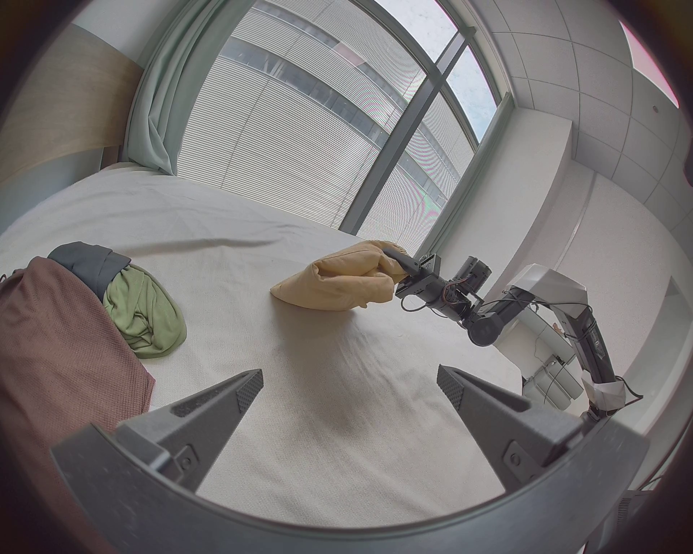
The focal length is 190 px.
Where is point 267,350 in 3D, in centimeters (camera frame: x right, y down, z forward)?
(-12.0, 11.0, 26.2)

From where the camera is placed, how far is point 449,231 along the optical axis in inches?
73.86

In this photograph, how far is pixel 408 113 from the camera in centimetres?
113.9

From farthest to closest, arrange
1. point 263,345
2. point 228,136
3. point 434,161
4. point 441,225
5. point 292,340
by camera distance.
point 441,225, point 434,161, point 228,136, point 292,340, point 263,345

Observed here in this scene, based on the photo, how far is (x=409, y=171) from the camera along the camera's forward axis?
1.428 metres

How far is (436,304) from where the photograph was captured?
0.332 m

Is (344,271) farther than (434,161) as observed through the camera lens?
No

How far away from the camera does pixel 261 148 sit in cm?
88.5

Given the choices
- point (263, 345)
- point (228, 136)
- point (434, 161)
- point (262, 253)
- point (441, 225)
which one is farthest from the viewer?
point (441, 225)

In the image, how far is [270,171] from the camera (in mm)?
998

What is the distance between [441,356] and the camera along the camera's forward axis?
0.493 metres

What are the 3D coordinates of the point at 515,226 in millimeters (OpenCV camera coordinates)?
(1688, -512, 1441)

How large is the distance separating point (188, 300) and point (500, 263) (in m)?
2.215

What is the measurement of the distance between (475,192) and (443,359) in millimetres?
2059

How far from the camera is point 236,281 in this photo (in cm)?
34.7

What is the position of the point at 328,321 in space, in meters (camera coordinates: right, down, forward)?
(-0.039, 0.094, 0.396)

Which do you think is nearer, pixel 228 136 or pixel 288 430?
pixel 288 430

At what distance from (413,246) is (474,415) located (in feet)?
6.792

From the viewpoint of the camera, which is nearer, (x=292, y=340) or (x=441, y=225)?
(x=292, y=340)

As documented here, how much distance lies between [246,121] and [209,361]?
3.825ft

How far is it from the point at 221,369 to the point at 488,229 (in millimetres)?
2255

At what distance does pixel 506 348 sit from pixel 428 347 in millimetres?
2322

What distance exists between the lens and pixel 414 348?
1.517 feet
